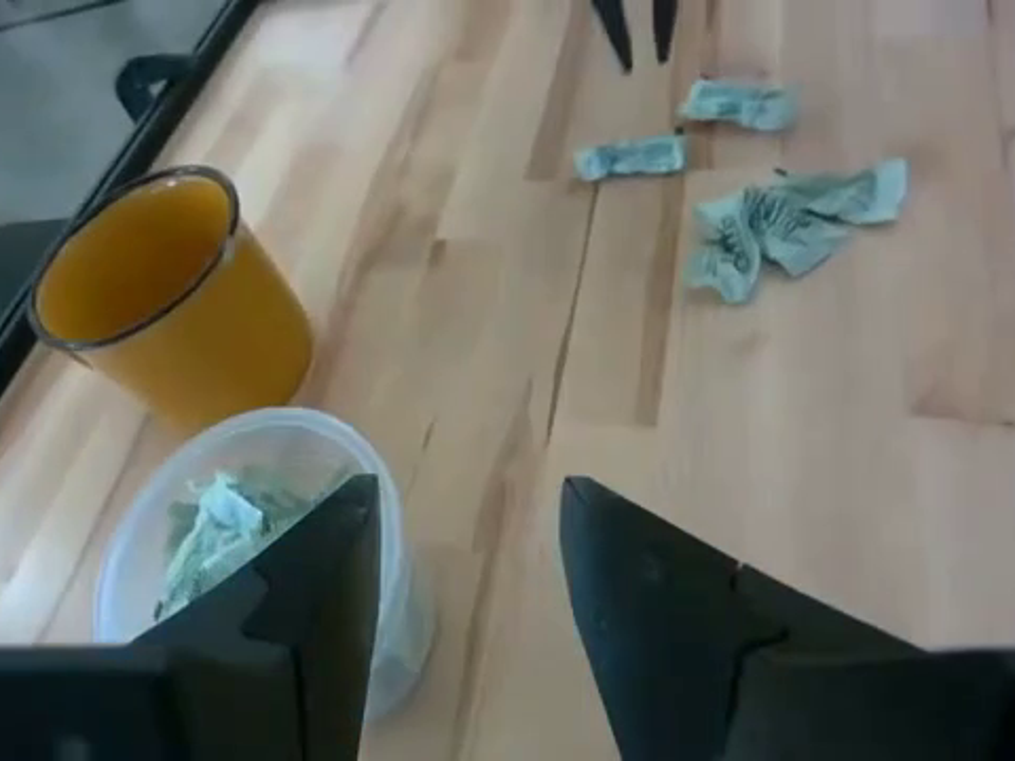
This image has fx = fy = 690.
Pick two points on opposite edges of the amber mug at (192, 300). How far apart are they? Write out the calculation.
Actual size ≈ 9.4 cm
Edge pixels: (84, 362), (268, 258)
Size in the image = √((268 − 84)² + (362 − 258)²) = 211 px
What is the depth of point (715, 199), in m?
0.34
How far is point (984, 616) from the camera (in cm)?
21.2
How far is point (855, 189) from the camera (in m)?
0.31
